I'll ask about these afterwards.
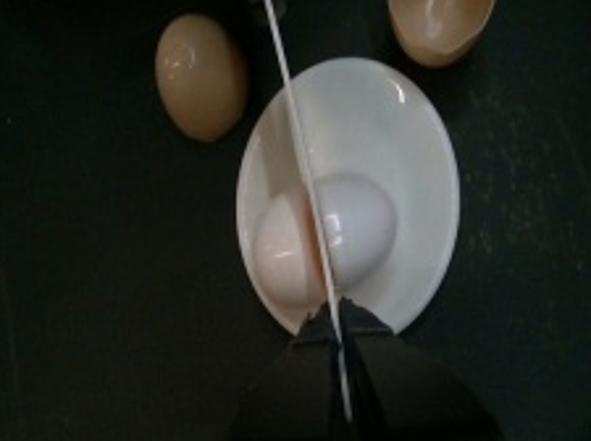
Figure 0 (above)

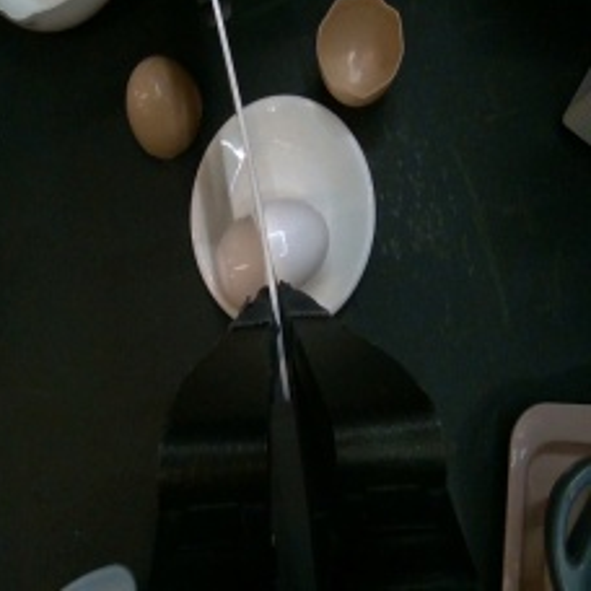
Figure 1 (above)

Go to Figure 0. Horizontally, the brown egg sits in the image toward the left.
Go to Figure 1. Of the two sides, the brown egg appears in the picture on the left.
